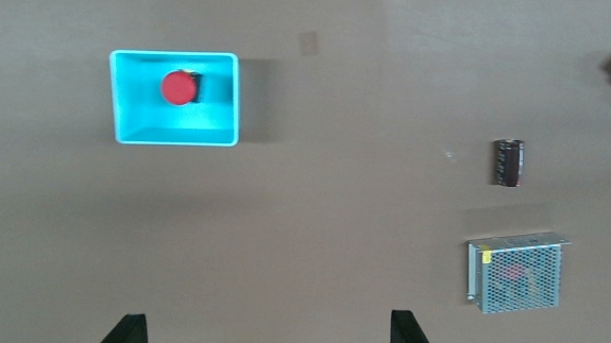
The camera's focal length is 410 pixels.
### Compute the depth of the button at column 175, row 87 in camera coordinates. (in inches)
Depth: 18.5 inches.

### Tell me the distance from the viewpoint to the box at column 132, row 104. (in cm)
Approximately 51.9 centimetres.

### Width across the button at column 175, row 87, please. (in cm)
Best guess: 4.0 centimetres.

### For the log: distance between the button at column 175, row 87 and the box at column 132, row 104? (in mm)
approx 87 millimetres

